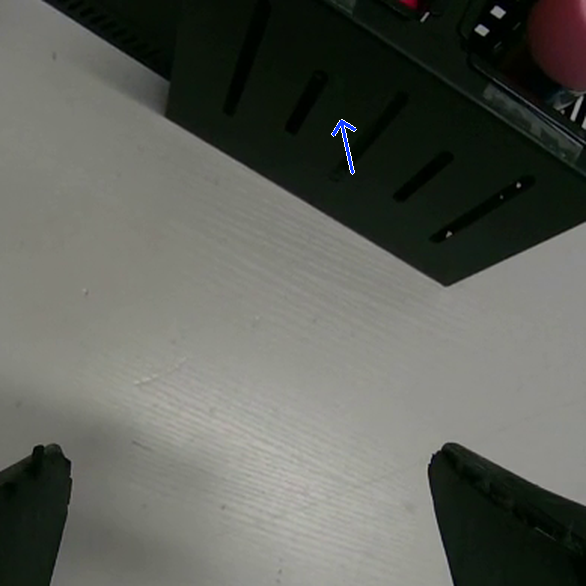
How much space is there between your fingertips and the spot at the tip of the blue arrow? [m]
0.169 m
